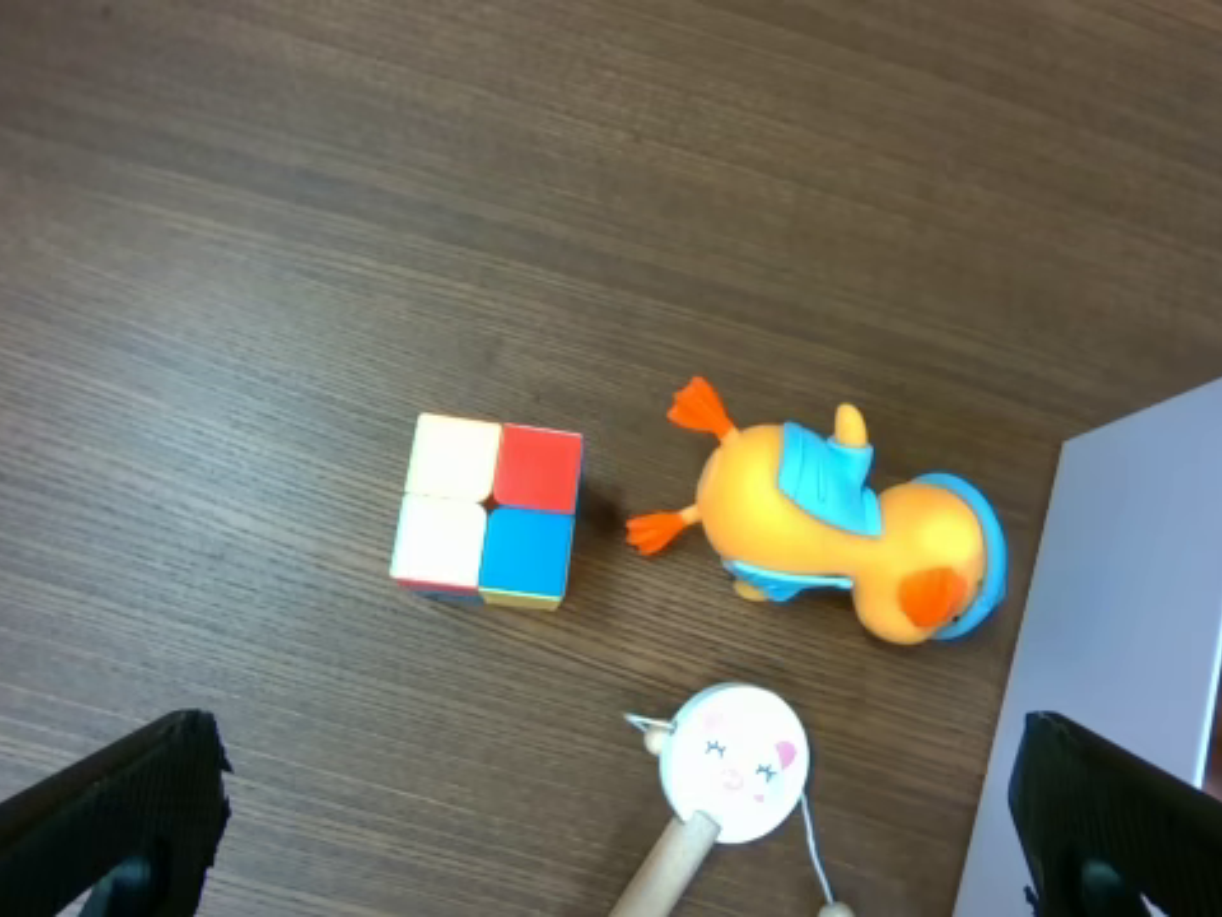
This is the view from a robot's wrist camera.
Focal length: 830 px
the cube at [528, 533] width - 2.3 centimetres.
